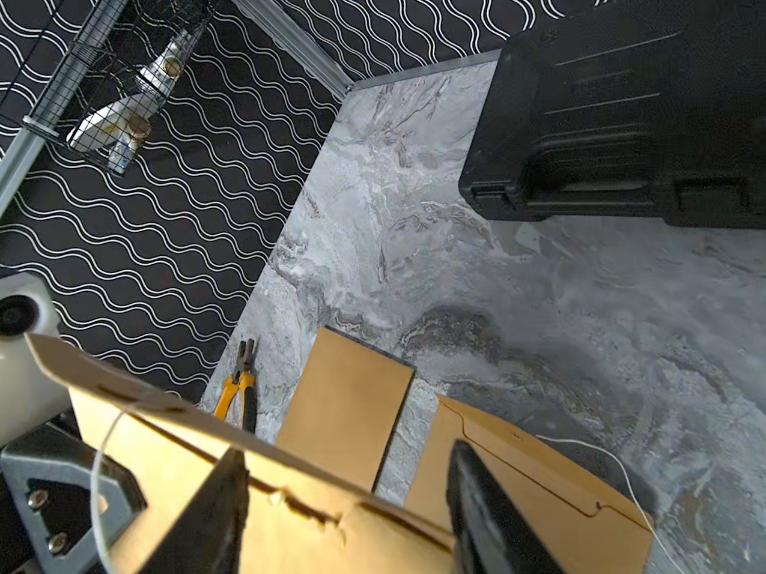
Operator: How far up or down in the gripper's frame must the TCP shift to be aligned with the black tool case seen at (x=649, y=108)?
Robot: 34 mm up.
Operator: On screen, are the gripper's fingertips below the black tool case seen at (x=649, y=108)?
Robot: Yes.
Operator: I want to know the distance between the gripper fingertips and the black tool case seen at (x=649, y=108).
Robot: 336 mm.
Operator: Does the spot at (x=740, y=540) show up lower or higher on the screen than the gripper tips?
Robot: Lower.
